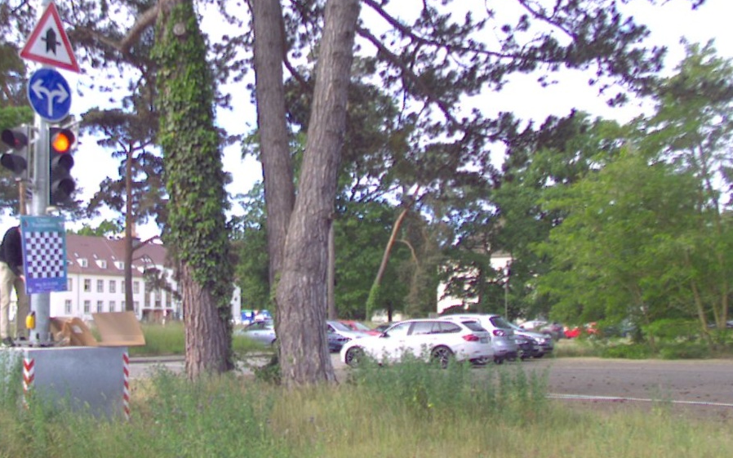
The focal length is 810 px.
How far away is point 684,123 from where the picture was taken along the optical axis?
3018cm

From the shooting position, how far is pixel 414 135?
1547cm

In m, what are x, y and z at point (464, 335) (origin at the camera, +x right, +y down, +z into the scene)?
(2.65, 2.94, 23.66)

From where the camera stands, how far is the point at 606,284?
95.2 ft

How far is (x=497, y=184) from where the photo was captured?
17407 millimetres

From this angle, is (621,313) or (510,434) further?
(621,313)

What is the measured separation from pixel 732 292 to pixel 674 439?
22.3 m

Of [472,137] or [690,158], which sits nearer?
[472,137]

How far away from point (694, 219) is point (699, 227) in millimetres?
990

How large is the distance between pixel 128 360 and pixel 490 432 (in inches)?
154

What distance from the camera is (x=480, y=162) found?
17.0 m

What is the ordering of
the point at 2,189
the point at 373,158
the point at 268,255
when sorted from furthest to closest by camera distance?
1. the point at 2,189
2. the point at 373,158
3. the point at 268,255

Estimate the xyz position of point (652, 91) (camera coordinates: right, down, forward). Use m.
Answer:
(4.22, -2.00, 13.69)

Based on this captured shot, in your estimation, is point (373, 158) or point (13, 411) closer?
point (13, 411)

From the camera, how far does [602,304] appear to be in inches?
1250

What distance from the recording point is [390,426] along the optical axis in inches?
316

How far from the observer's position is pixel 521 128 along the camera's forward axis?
16.4 meters

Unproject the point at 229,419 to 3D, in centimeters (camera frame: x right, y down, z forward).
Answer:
(-145, 198, 851)

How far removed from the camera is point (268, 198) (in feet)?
39.9

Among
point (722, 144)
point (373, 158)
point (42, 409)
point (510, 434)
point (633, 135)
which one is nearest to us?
point (42, 409)

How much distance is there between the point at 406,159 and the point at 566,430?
8.51 m

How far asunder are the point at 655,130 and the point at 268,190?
24.7 m

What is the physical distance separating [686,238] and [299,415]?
68.2 ft
